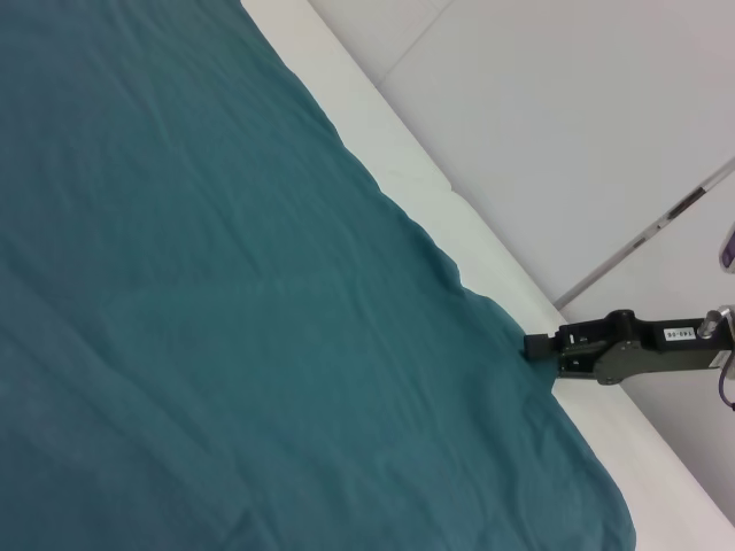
Kindly provide the distance between the spot at [727, 113] and the spot at [285, 338]. Report lengths in meters. Number only.
0.596
How far back from the lens is the spot at [70, 111] in meters? Number only.
0.362
how far away is the spot at [70, 111] from the spot at [176, 144]
Report lengths in meters. Number only.
0.069
The spot at [285, 338] — depth in meters? Number only.
0.358
So how far away from us is the spot at [229, 297] in this picture in meters? Number only.
0.347
